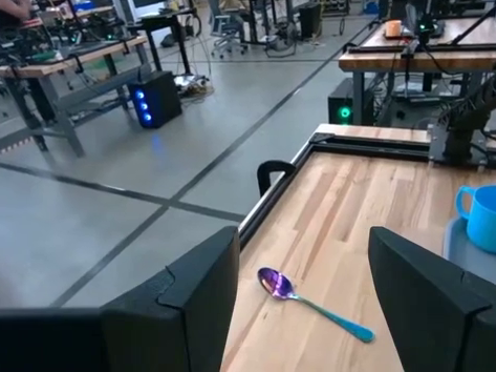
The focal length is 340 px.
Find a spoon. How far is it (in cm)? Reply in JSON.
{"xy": [277, 284], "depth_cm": 55.6}
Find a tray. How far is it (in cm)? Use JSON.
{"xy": [487, 265], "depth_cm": 55.6}
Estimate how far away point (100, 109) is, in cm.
338.2
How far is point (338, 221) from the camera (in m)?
0.700
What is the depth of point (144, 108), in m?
3.393
